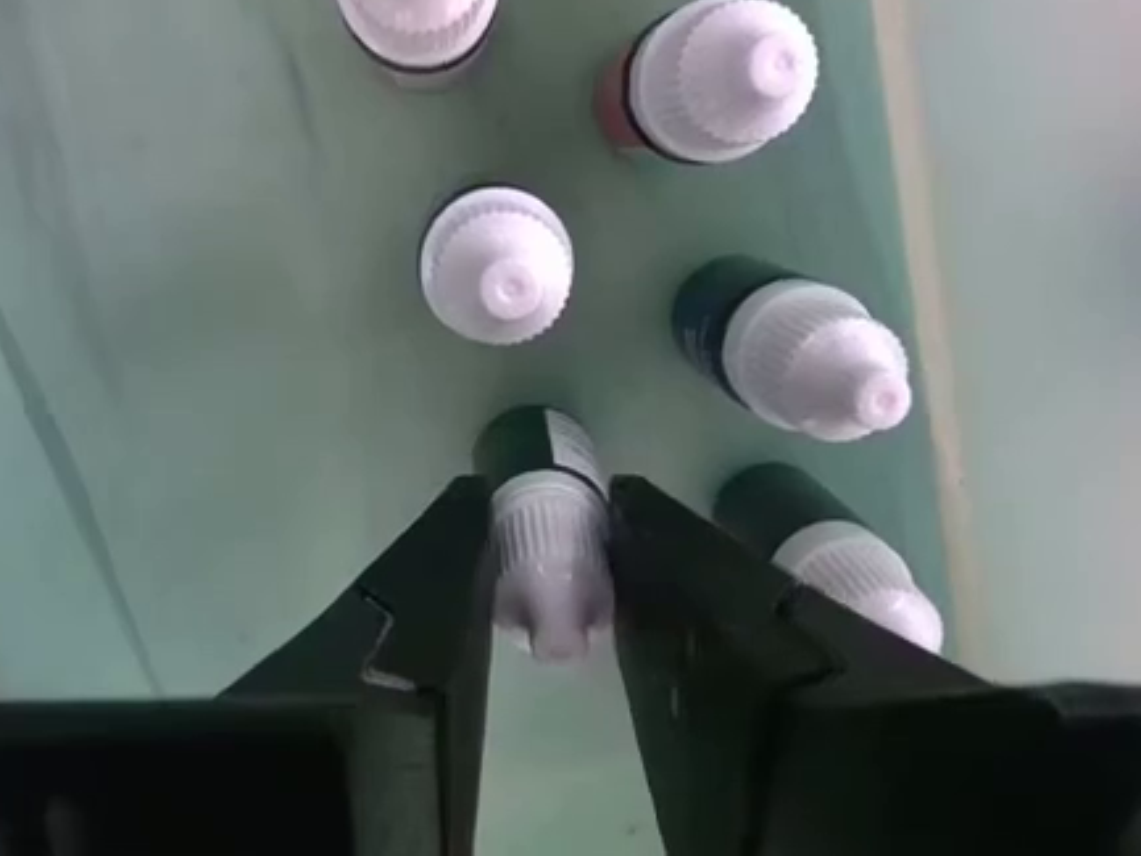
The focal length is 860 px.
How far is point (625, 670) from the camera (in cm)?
9.7
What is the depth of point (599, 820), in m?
0.156
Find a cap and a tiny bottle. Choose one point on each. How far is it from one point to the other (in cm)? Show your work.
Cap: at (496, 264), depth ≈ 8.7 cm
Tiny bottle: at (783, 514), depth ≈ 12.2 cm
Gap in the image plane ≈ 5.2 cm
Depth gap = 12.2 - 8.7 = 3.5 cm
Total distance = sqrt(gap in the image plane^2 + depth gap^2) = sqrt(5.2^2 + 3.5^2) = 6.3 cm
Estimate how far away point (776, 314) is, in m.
0.100
